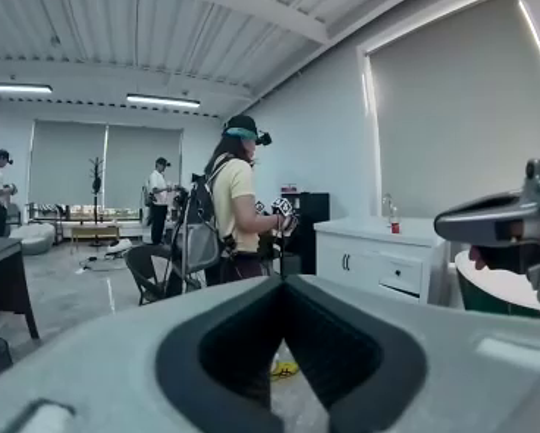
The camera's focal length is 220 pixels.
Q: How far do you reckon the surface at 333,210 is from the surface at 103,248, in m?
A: 4.015 m
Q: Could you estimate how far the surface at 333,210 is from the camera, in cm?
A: 242.4 cm
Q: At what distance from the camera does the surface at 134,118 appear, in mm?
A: 3449 mm
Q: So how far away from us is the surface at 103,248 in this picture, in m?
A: 3.647 m
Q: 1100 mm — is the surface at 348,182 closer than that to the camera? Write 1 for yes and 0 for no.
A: 0
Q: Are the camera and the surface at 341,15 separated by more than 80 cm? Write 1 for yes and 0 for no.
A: 1
